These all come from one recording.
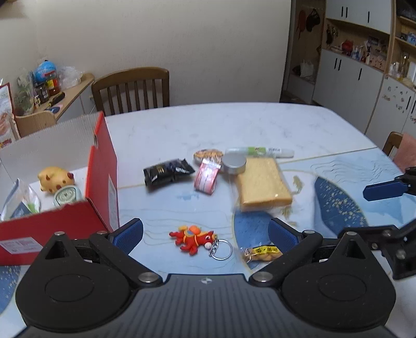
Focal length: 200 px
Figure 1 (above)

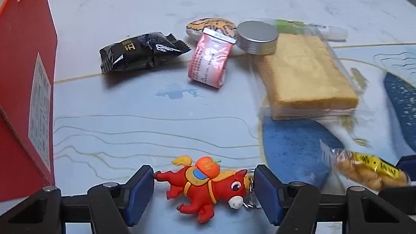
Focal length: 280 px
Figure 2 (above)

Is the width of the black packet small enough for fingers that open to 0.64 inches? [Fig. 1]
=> Nope
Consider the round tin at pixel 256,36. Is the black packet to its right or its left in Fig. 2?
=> Left
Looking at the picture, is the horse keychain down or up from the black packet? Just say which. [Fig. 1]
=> Down
